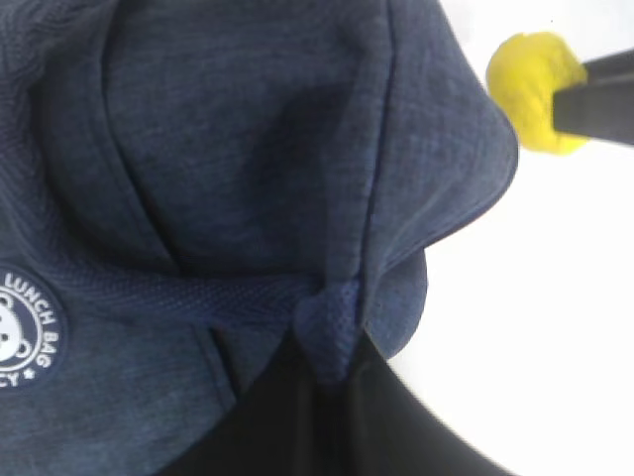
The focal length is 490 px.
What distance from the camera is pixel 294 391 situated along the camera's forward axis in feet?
0.274

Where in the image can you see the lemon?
[534, 89]

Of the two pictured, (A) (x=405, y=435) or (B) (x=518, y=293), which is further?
(B) (x=518, y=293)

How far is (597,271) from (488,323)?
0.345 feet

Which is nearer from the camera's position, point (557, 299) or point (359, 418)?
point (359, 418)

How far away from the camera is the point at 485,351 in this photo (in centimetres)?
35.3

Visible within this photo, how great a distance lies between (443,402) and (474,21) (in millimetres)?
278

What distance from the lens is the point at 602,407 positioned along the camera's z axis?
1.227ft

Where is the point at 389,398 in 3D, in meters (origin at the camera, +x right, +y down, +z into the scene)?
(0.012, 0.029, 0.081)

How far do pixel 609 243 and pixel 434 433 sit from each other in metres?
0.384

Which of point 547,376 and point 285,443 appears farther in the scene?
point 547,376

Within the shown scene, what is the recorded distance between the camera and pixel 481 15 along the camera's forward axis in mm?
369

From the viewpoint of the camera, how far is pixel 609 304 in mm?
385

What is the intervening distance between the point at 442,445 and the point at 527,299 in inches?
13.04

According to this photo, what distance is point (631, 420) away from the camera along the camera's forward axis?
37.9 centimetres

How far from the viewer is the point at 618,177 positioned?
1.298ft

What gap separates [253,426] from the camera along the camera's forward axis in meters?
0.073

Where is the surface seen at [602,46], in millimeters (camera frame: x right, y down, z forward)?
(229, -141, 394)
